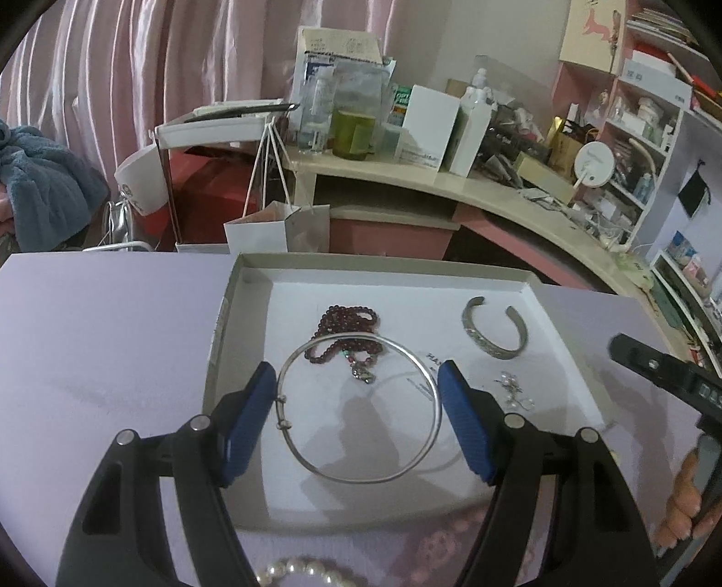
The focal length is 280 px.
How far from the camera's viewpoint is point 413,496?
0.125 metres

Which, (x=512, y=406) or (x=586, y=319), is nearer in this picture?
(x=512, y=406)

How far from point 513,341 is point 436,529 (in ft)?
0.567

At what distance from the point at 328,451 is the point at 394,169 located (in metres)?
0.529

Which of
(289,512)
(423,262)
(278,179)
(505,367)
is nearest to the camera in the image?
(289,512)

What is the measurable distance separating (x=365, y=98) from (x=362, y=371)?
53.6 cm

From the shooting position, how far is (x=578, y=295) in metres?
0.317

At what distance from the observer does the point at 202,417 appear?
6.6 cm

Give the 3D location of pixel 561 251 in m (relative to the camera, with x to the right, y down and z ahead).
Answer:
(0.497, -0.104, 0.564)

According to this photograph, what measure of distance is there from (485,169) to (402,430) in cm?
77.3

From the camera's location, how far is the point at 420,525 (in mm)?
112

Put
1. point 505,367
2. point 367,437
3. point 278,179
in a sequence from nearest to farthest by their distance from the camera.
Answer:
point 367,437
point 505,367
point 278,179

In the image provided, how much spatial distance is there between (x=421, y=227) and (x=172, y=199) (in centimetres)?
53.1

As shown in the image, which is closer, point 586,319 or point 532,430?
point 532,430

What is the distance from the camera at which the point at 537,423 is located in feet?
0.553

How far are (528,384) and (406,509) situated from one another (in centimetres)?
14.2

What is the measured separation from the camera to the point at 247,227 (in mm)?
441

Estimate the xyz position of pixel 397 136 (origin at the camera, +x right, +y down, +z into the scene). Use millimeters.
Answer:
(79, -341, 541)

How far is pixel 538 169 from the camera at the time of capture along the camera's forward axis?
0.664 metres

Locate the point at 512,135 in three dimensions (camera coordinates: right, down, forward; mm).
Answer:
(491, -511, 711)

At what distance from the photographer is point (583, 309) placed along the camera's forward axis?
29.6 cm

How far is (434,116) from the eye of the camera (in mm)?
504

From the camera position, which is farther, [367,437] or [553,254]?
[553,254]
